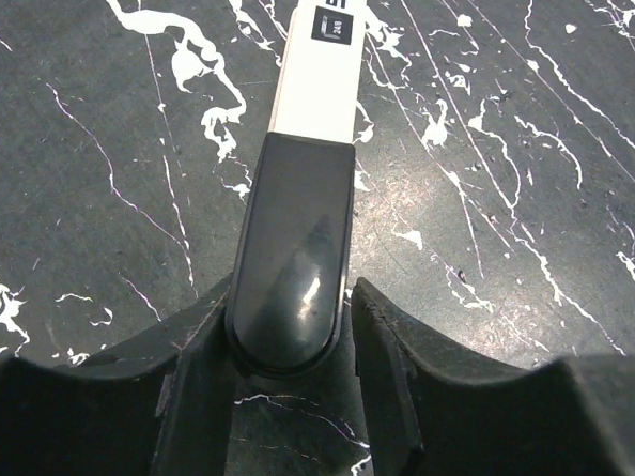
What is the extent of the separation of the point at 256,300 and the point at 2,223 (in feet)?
0.419

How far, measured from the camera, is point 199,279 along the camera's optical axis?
6.33 inches

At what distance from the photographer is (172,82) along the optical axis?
0.570 ft

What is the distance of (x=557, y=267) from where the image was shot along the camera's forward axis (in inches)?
6.76

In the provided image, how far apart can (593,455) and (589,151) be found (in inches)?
7.27

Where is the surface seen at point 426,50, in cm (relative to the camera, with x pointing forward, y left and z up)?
(18.4, -4.8, 8.2)

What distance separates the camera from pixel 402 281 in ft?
0.546

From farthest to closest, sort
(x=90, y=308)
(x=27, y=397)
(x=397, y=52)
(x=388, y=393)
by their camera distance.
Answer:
(x=397, y=52) > (x=90, y=308) > (x=388, y=393) > (x=27, y=397)

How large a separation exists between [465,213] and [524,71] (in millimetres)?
72

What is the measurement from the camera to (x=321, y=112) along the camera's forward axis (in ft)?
0.395

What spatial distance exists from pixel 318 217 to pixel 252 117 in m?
0.087

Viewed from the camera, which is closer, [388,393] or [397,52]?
[388,393]

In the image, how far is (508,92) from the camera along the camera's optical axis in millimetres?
184

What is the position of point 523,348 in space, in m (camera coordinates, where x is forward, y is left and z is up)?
(0.165, -0.080, -0.043)

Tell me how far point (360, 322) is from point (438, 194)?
0.072 metres

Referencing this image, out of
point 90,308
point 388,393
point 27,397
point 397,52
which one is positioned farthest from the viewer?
point 397,52

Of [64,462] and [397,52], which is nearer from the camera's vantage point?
[64,462]

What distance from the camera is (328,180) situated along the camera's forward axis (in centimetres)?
10.9

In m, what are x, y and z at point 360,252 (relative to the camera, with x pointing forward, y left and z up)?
(0.167, -0.017, -0.006)

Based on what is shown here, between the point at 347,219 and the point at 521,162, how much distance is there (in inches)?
4.35

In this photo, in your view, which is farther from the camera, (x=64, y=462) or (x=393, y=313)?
(x=393, y=313)

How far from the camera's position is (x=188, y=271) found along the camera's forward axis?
16.1 cm

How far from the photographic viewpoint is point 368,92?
0.587ft
